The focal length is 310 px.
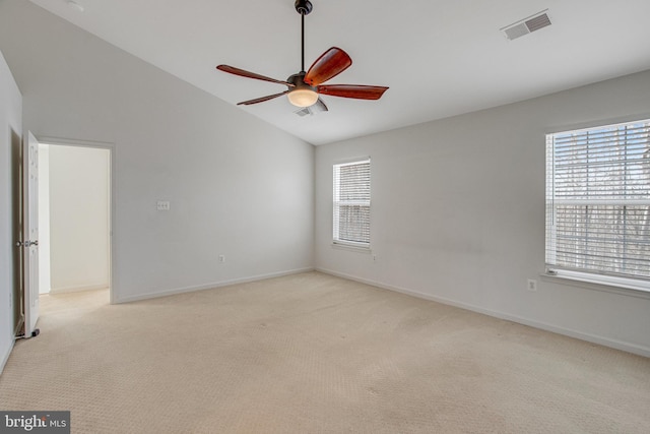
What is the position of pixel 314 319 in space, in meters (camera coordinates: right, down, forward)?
(-0.13, 1.22, 3.66)

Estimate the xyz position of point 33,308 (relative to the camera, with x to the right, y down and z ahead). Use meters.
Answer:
(-3.07, 0.96, 3.22)

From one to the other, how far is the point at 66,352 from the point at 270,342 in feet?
6.04

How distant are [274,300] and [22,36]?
4380 mm

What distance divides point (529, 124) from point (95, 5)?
4.96 m

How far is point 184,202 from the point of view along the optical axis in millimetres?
4695

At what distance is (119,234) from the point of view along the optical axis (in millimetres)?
4164

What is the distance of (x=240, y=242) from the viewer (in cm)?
530

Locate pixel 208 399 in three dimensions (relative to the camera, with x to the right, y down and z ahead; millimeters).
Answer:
(-804, 1264, 2117)

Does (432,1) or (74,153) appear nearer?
(432,1)

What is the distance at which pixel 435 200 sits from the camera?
4324mm

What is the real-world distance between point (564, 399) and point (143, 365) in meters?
3.23

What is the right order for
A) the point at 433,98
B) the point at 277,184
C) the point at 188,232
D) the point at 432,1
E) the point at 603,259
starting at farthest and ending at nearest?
the point at 277,184 > the point at 188,232 > the point at 433,98 > the point at 603,259 > the point at 432,1

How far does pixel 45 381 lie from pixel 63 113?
10.3 ft

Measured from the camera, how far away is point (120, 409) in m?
2.01

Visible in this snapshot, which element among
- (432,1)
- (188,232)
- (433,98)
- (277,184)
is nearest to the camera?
(432,1)

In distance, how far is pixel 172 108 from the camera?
4.55m

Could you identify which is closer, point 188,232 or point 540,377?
point 540,377

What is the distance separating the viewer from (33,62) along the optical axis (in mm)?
3607

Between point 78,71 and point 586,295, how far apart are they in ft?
20.9

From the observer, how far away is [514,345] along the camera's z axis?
2.99m

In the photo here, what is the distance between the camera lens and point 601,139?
119 inches

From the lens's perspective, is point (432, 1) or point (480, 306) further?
point (480, 306)
